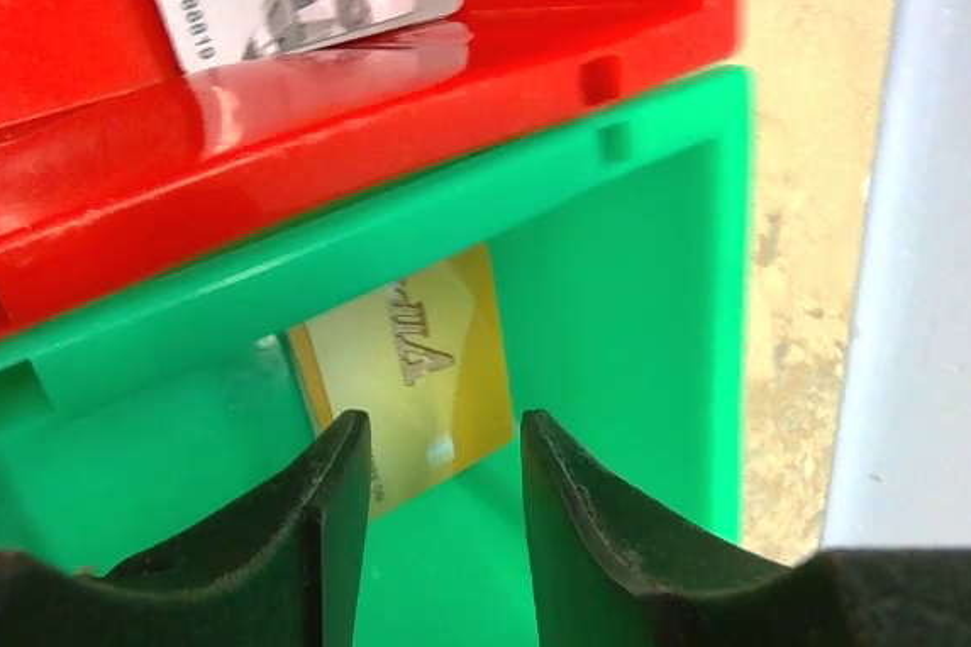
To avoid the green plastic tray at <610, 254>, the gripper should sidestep left.
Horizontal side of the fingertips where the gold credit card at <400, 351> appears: left
